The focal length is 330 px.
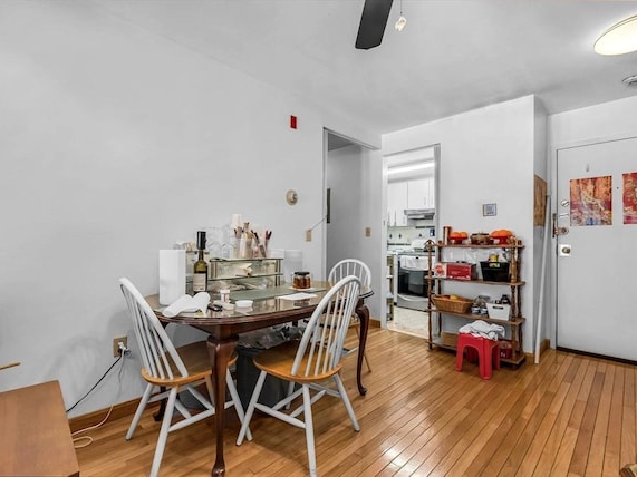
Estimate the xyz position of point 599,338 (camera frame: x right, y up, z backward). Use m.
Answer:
(2.69, -0.96, -3.11)

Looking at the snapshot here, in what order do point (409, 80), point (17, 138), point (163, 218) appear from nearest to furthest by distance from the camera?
point (17, 138)
point (163, 218)
point (409, 80)

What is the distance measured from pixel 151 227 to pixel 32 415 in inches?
58.4

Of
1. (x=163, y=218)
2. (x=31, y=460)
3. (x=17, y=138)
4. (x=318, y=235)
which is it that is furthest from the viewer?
(x=318, y=235)

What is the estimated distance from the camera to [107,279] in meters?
1.95

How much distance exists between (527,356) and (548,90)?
95.4 inches

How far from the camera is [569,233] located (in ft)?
10.8

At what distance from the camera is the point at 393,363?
9.55 feet

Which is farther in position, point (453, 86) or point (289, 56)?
point (453, 86)

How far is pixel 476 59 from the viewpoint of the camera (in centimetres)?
241

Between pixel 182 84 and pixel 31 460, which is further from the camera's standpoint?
pixel 182 84

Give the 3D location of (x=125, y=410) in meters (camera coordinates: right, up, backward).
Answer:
(-1.19, -1.06, -2.01)

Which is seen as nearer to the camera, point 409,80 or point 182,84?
point 182,84

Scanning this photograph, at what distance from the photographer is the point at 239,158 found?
2634 mm

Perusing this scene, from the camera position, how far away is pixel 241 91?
8.68ft

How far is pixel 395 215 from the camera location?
6.13 m

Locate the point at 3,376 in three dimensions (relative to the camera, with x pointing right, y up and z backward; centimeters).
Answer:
(-159, -70, -165)

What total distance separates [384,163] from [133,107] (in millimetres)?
2923

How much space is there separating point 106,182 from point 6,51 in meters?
0.75

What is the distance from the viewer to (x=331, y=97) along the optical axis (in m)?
3.10

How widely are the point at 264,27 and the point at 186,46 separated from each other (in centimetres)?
63

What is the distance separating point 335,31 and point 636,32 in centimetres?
183

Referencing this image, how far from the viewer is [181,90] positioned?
2.29 m
